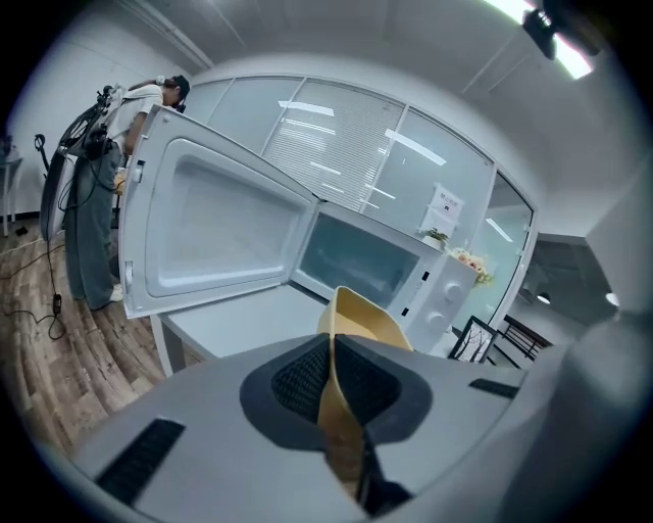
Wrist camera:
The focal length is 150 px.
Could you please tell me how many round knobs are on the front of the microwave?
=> Two knobs
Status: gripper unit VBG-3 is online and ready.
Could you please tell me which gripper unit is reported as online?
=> The gripper unit reported as online is VBG-3.
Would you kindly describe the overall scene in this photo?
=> A gripper holds a pale yellow container in front of a white microwave with its door open. A person in a cap and a light top stands on the left near some cables and equipment. Behind the microwave are large windows or glass partitions, with a plant and some flowers nearby.
Tell me the distance between the camera and the spot at (441,148).
=> about 41.6 in
closer one? the spot at (373,187) / the microwave at pixel (372,268)
=> the microwave at pixel (372,268)
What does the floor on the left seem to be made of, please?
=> Wood or wood-look planks
Based on this photo, what's the distance between the spot at (373,187) and the container at pixel (359,319)?
=> about 49.4 in
Find the distance between the container at pixel (359,319) and the camera.
=> about 8.1 in
